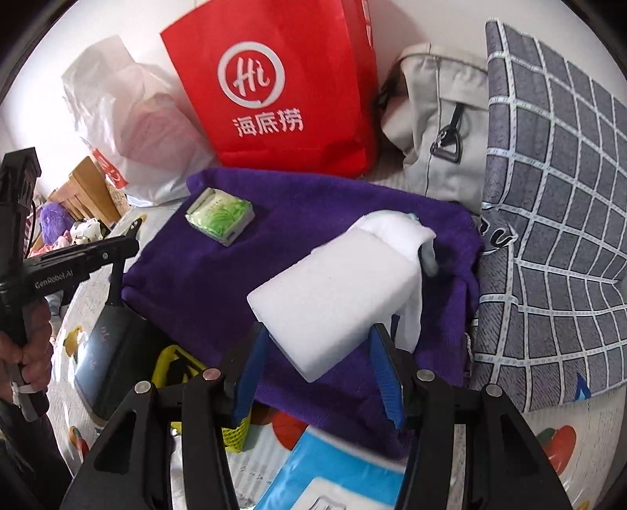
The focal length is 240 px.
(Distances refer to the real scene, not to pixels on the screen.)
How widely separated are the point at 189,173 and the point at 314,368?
0.354 m

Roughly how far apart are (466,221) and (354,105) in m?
0.156

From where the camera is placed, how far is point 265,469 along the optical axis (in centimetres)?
13.4

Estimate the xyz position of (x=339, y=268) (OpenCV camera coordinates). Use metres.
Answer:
(0.010, 0.001, 0.122)

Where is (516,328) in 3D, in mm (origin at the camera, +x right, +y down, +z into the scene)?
(142, 44, 126)

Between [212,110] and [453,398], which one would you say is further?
[212,110]

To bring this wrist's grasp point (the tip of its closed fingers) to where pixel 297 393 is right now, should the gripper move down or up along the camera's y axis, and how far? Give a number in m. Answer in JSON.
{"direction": "down", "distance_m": 0.048}

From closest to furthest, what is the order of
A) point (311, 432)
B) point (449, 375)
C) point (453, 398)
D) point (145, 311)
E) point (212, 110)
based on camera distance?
point (453, 398) → point (311, 432) → point (449, 375) → point (145, 311) → point (212, 110)

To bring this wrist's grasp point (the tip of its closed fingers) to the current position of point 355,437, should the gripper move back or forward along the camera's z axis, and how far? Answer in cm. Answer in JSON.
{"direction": "back", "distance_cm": 2.7}

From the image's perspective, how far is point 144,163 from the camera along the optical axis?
262 millimetres

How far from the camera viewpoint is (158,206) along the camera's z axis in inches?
14.16

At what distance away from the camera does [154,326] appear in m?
0.173

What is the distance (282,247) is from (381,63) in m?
0.275

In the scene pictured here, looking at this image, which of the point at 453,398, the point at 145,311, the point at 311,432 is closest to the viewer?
the point at 453,398

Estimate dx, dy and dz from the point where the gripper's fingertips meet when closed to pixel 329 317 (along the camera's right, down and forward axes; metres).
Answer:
(0.004, -0.013, -0.022)

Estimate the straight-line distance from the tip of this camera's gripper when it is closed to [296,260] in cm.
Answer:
11.1

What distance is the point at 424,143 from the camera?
212 mm

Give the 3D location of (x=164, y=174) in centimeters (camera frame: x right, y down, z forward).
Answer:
(-23.7, -14.2, 29.7)

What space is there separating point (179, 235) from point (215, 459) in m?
0.288

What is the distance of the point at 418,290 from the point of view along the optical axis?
0.417 ft

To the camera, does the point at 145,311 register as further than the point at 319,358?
Yes

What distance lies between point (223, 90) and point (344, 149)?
0.542ft

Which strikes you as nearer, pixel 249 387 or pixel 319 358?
pixel 249 387

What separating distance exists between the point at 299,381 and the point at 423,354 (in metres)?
0.090

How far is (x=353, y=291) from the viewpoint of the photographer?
114mm

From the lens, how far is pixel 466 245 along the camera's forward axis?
166 mm

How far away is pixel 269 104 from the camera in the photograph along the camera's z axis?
221 mm
